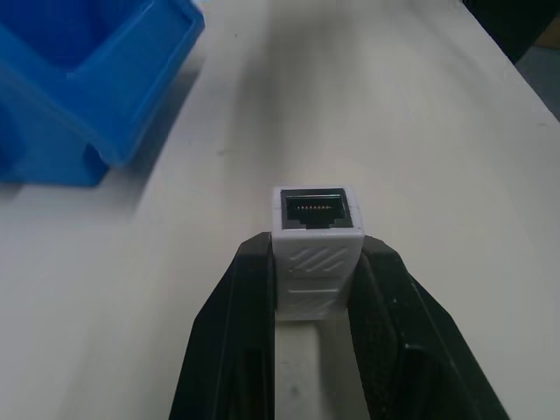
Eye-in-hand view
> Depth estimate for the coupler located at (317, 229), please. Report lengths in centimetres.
7.6cm.
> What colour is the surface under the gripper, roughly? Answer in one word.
White
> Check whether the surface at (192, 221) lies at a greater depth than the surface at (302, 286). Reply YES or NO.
YES.
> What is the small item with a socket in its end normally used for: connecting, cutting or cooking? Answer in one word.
Connecting
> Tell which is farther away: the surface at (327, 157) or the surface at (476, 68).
The surface at (476, 68).
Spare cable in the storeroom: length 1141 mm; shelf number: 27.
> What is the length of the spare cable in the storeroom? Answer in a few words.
1141 mm
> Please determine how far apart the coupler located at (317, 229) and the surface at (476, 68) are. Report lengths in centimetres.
19.6cm.
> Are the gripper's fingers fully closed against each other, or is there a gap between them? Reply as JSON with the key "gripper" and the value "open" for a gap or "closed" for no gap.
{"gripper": "open"}
